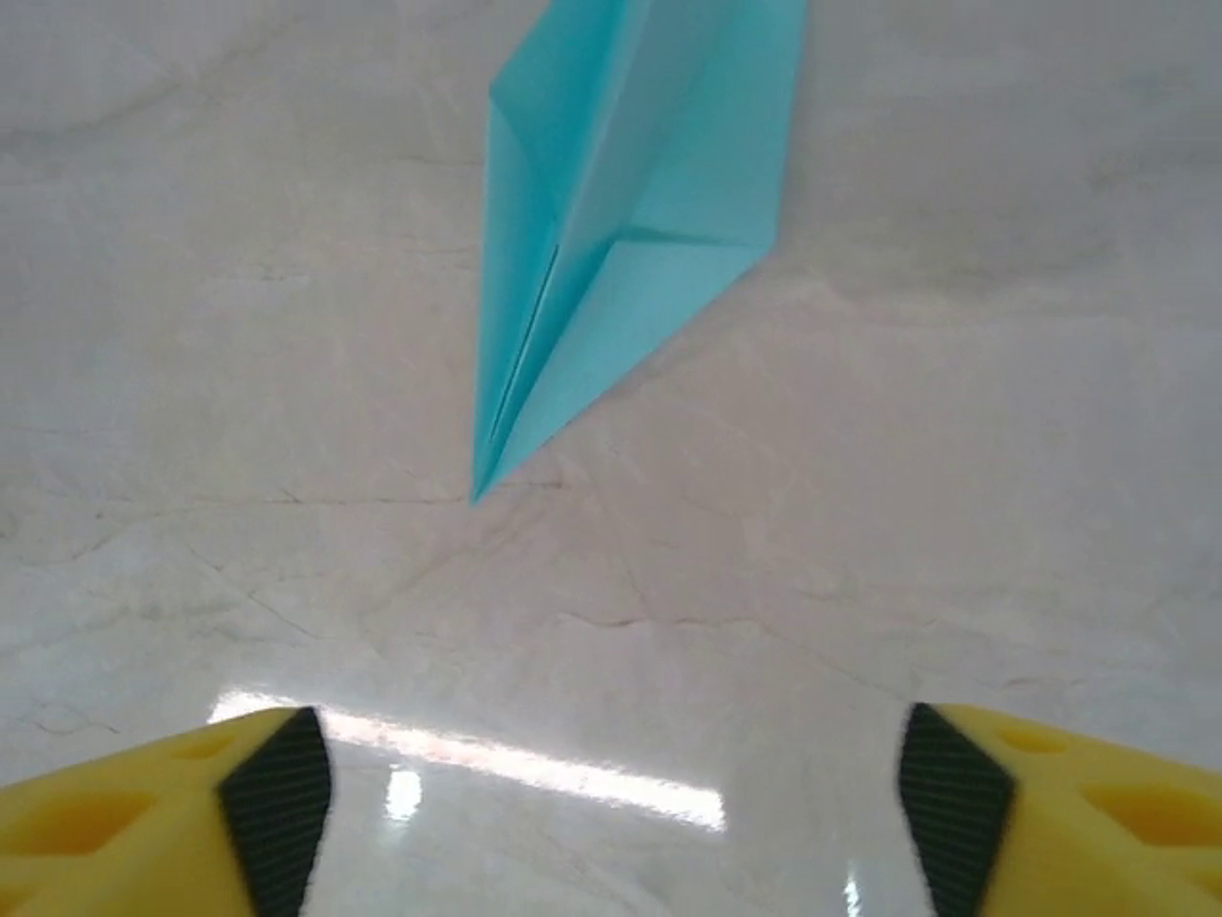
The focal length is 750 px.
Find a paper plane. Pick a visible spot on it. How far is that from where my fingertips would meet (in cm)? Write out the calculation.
Where the fingertips would meet: pixel (614, 744), depth ≈ 9.3 cm
Paper plane: pixel (621, 211), depth ≈ 25.5 cm
Ahead = object depth - fingertip depth = 25.5 - 9.3 = 16.2 cm
Right of the fingertips ≈ 0.5 cm
Down from the fingertips ≈ -12.0 cm
Distance = √(ahead² + right² + down²) = √(16.2² + 0.5² + (-12.0)²) = 20.2 cm
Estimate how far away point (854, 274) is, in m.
0.255
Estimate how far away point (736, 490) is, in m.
0.262
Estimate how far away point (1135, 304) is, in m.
0.250
